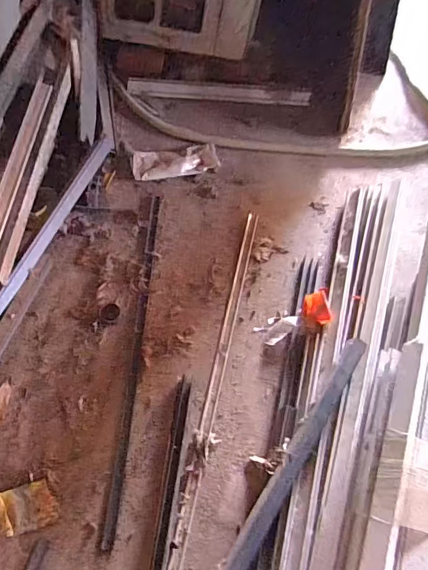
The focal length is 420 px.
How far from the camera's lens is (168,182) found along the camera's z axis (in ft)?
3.16

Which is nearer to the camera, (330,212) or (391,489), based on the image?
(391,489)

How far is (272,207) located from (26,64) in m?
0.56

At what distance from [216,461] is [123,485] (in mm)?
158

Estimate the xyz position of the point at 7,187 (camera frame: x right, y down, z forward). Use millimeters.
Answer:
(-353, -162, 705)

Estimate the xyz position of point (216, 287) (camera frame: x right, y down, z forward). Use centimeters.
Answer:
(-0.2, 1.5, 84.0)

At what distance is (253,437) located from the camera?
0.69 metres

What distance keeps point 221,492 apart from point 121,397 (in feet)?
0.74

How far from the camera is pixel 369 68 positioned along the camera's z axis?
1293 mm

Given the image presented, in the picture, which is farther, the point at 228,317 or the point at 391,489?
the point at 228,317

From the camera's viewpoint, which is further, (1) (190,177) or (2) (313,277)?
(1) (190,177)

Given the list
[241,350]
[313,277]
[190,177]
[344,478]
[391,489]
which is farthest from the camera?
[190,177]

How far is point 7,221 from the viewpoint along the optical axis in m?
0.70

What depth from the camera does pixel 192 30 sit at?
40.58 inches

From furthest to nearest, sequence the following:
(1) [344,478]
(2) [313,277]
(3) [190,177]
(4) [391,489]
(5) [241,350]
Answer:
(3) [190,177] > (2) [313,277] > (5) [241,350] > (1) [344,478] > (4) [391,489]

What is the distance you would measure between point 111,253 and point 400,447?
58.7 cm

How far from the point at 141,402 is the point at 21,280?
30.9cm

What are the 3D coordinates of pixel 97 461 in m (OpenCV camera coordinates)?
(-0.185, 0.284, 0.605)

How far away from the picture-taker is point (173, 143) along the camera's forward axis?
3.345 ft

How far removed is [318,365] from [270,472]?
22.2cm

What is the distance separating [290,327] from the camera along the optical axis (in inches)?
31.79

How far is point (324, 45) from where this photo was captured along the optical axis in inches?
48.87

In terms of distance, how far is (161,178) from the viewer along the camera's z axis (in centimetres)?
96.3
